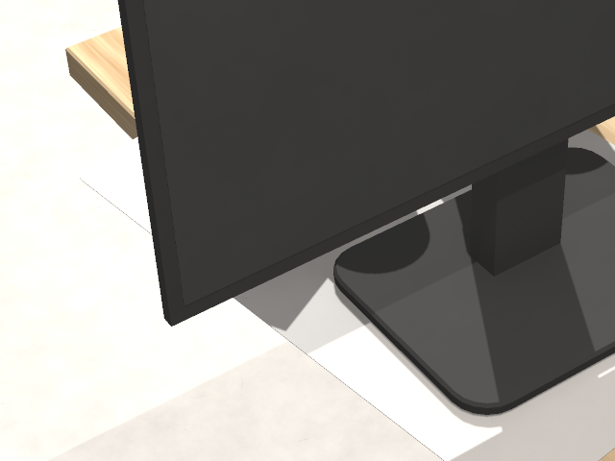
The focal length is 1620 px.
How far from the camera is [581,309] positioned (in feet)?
3.322

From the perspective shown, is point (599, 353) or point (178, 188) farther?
point (599, 353)

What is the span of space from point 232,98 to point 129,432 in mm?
1441

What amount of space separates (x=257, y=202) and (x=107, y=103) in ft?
1.341

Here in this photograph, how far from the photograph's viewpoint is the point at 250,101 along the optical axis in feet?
2.690

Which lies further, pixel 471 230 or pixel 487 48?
pixel 471 230

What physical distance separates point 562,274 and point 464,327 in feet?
0.261

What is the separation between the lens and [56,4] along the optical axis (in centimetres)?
300.3

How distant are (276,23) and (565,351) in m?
0.308

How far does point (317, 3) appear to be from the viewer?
809 mm

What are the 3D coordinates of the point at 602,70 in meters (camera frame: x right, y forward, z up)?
(0.176, 0.969, 0.095)

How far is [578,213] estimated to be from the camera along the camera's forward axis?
1.081 metres

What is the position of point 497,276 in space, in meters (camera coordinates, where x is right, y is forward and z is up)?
(0.121, 1.039, -0.029)

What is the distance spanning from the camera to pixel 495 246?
102.2 cm

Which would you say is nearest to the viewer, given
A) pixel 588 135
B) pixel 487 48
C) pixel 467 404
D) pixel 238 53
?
pixel 238 53

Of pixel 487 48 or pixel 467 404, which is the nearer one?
pixel 487 48

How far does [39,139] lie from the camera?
2.696m

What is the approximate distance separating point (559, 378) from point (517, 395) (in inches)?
1.24

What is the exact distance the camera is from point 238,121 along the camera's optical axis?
823 mm

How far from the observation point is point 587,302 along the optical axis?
1.017 metres

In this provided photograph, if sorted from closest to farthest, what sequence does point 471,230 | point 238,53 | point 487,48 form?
point 238,53 < point 487,48 < point 471,230

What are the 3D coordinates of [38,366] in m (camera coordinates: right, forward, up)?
(-0.380, 2.300, -0.193)

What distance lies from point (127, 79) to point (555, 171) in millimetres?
377
